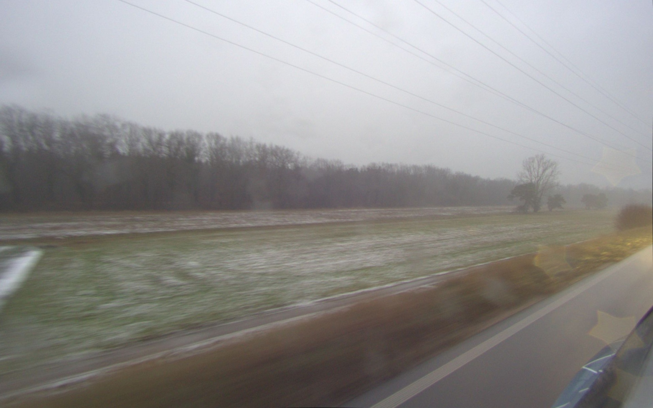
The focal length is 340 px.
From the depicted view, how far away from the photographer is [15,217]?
207 feet

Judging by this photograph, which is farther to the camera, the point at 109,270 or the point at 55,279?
the point at 109,270

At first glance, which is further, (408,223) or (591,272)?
(408,223)

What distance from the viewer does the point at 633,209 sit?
33202 mm

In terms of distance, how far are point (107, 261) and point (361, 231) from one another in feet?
112

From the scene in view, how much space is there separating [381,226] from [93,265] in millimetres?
46289

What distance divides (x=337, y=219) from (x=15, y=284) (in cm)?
6071

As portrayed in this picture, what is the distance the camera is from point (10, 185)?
75.4 metres

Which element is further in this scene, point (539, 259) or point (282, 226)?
point (282, 226)

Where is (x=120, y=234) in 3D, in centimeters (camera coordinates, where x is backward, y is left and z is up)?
(-4342, 2595, -431)

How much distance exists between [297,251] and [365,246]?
7.90 metres

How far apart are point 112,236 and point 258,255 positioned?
24.6 metres

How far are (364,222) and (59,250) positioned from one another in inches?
1955

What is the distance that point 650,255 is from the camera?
9.59m

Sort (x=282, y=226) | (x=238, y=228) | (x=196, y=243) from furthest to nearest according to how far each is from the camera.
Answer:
1. (x=282, y=226)
2. (x=238, y=228)
3. (x=196, y=243)

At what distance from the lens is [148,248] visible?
3280 cm

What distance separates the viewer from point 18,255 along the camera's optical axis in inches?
1076

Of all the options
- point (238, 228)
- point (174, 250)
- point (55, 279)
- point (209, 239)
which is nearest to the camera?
point (55, 279)

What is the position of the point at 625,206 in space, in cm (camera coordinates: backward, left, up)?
(-3347, -3012, -59)

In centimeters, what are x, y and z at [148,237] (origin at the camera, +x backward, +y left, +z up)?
(-4204, 2169, -448)

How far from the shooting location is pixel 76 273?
71.9ft

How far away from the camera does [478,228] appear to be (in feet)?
196

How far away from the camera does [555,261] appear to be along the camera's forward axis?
318 inches
